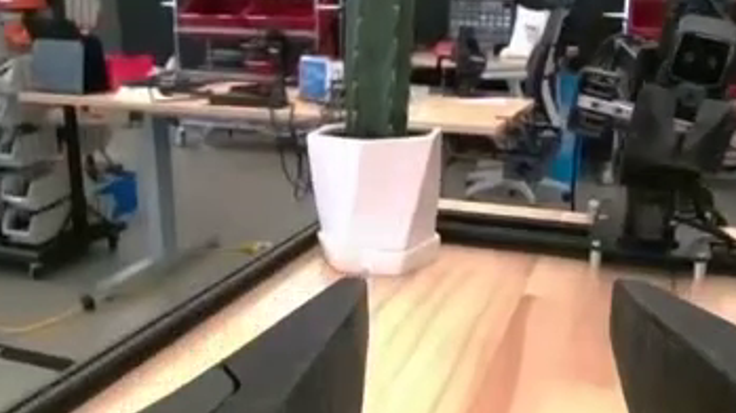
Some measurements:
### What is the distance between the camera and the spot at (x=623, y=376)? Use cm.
10 cm

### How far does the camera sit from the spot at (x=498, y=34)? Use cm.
446 cm

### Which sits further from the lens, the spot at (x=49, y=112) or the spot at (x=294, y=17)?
the spot at (x=294, y=17)

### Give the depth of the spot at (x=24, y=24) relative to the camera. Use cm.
273 cm

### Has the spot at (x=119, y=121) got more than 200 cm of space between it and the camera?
yes

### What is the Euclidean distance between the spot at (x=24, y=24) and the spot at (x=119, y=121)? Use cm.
96 cm

